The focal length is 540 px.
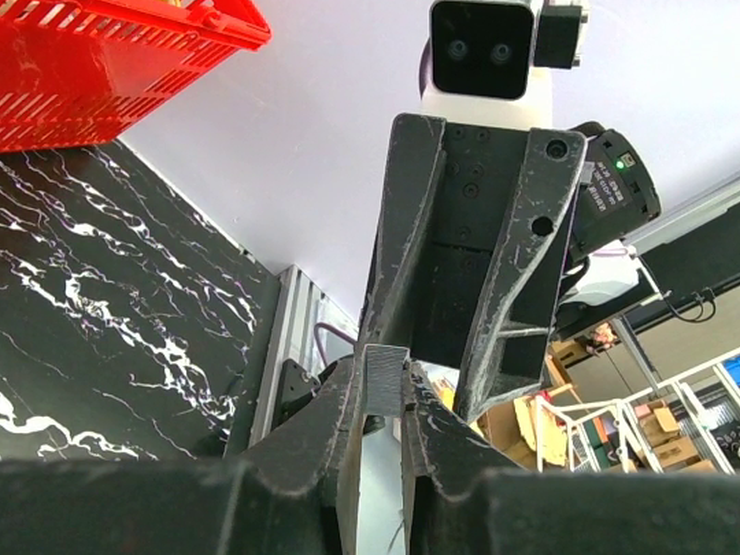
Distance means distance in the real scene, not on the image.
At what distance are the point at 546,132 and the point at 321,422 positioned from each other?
0.153 meters

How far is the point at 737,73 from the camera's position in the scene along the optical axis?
2.295 ft

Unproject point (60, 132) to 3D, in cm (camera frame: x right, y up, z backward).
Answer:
(-30.7, 14.4, -54.3)

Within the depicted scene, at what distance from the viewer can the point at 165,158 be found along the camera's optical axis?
73.5cm

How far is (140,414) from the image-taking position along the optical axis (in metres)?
0.489

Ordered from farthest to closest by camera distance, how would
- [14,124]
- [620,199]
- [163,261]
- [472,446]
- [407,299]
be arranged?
[163,261] > [14,124] > [620,199] > [407,299] > [472,446]

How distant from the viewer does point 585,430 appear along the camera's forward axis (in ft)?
12.172

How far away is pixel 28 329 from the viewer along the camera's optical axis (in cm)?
44.3

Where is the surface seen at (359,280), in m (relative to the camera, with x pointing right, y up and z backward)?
(-0.017, -0.005, -0.925)

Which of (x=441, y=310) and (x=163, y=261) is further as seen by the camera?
(x=163, y=261)

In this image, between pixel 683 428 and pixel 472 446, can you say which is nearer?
pixel 472 446

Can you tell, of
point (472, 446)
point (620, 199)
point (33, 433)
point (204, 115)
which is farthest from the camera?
point (204, 115)

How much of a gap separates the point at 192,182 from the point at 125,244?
0.199 m

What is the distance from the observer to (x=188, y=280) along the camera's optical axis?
65.0cm

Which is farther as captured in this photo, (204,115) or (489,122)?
(204,115)

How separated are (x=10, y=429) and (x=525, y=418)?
268.5cm

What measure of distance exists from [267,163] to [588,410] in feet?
11.892

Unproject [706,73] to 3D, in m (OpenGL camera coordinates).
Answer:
(0.446, 0.270, -0.700)

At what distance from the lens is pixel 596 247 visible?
28.9 centimetres

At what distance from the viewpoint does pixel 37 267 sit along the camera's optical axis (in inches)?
19.02

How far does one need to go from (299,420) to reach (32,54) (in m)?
0.409

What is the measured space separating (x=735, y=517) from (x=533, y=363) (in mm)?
189

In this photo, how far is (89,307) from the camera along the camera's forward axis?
1.665ft
